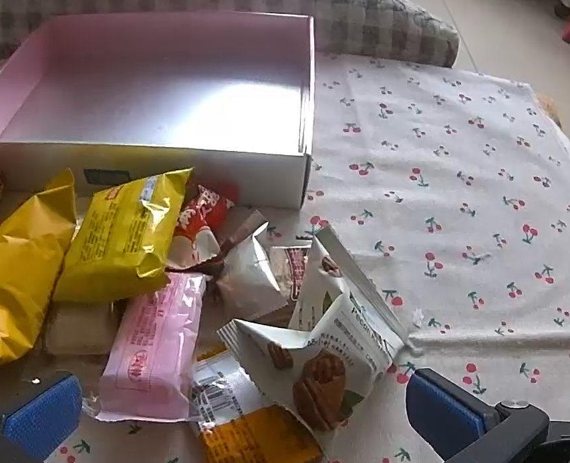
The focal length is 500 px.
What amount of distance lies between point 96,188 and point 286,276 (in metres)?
0.143

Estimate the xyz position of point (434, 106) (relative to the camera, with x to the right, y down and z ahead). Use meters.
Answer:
(0.131, -0.109, 0.414)

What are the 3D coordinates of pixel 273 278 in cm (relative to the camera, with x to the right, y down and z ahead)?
(-0.6, 2.3, 25.0)

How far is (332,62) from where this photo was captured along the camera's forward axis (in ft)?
1.470

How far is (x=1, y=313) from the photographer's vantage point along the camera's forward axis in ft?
0.664

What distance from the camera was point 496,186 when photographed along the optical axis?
354 mm

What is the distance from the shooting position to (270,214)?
12.50 inches

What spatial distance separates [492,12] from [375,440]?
1.567 metres

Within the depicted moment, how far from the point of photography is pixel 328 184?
0.341 m

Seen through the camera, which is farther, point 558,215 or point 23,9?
point 23,9

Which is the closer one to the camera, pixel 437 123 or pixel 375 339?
pixel 375 339

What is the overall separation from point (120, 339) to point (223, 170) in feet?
0.404

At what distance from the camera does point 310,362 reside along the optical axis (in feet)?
0.671

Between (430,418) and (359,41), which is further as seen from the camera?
(359,41)

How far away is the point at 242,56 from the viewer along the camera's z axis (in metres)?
0.441

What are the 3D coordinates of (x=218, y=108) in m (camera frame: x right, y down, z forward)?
(-0.052, -0.098, 0.388)

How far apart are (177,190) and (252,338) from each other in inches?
4.01

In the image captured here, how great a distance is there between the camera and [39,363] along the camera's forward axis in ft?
0.772

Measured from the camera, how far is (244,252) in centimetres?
26.0

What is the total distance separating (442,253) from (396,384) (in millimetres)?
98

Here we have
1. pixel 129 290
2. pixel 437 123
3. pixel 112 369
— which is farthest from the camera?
pixel 437 123

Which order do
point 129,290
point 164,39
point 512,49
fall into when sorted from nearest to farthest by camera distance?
point 129,290, point 164,39, point 512,49

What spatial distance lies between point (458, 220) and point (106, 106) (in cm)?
28.8
